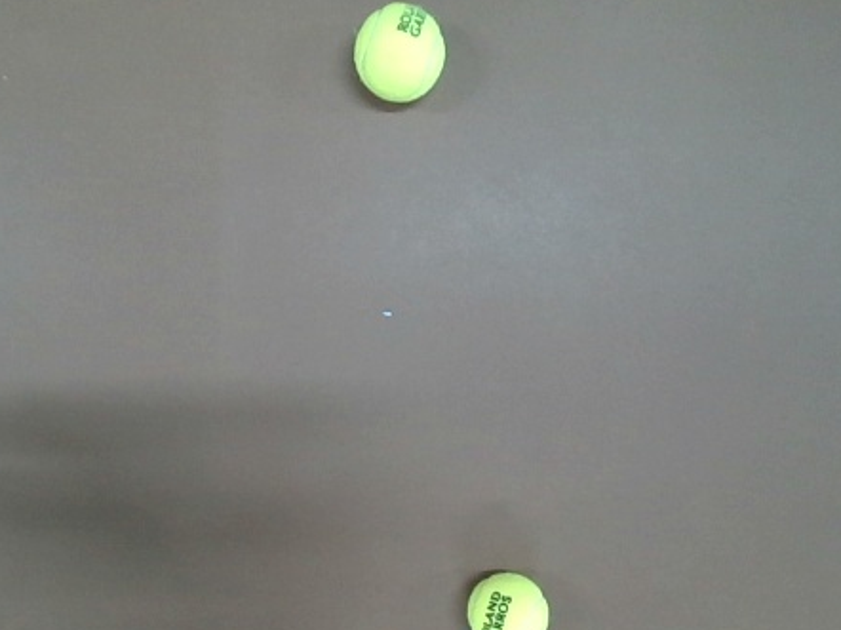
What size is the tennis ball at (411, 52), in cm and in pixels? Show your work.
Real size ~ 6.6 cm
Edge pixels: (354, 52), (444, 52)
Size in the image = 444 - 354 = 90 px
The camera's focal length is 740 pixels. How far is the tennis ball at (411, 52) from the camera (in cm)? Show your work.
Depth = focal length * real size / size in the image = 740 * 6.6 / 90 = 54.3 cm
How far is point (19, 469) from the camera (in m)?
0.65
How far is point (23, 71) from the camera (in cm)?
59.3
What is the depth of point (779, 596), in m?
0.66
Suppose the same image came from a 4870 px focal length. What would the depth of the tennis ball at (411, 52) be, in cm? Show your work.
Depth = focal length * real size / size in the image = 4870 * 6.6 / 90 = 357.1 cm
